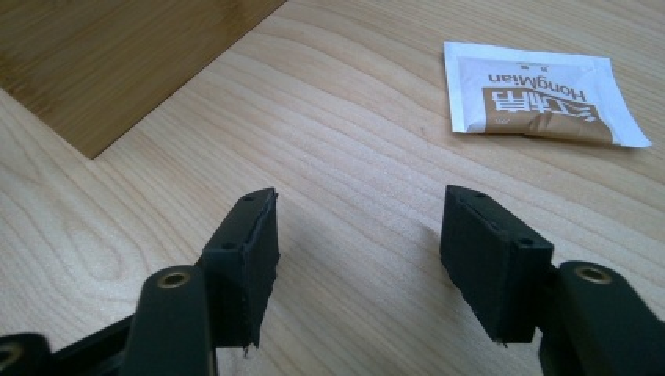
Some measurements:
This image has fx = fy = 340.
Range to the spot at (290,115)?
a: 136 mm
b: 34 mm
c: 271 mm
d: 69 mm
a
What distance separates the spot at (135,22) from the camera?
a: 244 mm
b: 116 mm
b
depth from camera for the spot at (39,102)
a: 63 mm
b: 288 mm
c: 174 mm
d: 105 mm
d
